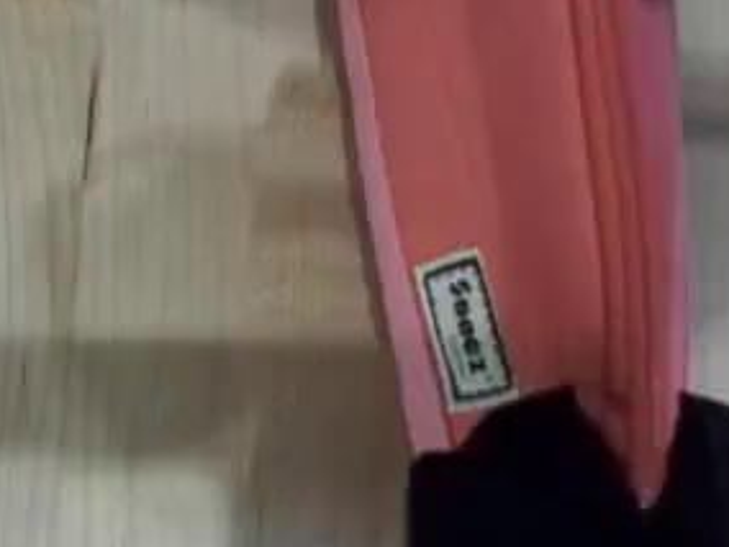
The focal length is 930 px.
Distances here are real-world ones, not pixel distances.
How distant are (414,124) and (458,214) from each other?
0.02 metres

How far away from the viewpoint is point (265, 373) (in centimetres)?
25.3

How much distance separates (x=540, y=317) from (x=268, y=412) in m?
0.09

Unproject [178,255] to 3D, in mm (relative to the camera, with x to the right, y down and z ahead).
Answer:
(-50, -5, 256)

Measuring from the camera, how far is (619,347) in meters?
0.17

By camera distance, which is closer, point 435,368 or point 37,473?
point 435,368

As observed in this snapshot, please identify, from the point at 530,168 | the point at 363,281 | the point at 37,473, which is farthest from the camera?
the point at 363,281

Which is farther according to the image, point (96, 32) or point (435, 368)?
point (96, 32)

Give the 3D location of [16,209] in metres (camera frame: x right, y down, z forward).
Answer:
(-0.092, -0.017, 0.252)

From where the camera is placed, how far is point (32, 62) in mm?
261

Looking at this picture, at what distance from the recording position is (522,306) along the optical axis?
190mm

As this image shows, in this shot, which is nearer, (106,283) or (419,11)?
(419,11)

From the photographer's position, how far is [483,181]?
0.19m

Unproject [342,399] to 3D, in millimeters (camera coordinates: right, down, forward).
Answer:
(-6, 35, 255)

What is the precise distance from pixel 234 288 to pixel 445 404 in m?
0.08

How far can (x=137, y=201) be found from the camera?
0.845 feet

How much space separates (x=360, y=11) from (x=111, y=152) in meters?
0.08

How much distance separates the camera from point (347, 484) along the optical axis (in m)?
0.25

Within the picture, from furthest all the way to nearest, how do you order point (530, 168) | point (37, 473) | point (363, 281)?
point (363, 281), point (37, 473), point (530, 168)

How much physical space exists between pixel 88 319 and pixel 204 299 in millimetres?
30

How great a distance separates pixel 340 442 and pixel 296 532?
2.7cm

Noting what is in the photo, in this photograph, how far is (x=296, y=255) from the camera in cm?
26.2

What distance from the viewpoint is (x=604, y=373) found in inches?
6.96
